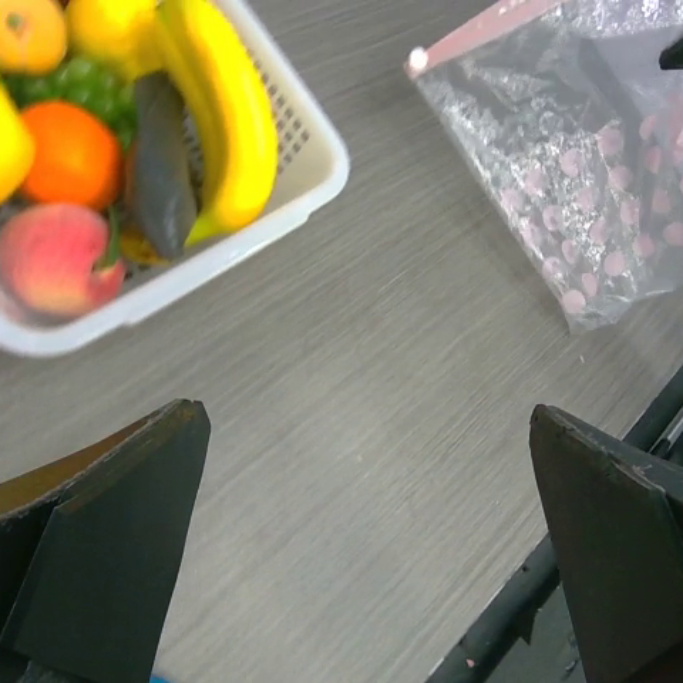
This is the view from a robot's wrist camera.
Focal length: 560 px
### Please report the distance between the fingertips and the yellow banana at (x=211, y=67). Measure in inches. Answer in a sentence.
From the end effector fingertips to the yellow banana at (x=211, y=67) it is 12.1 inches.

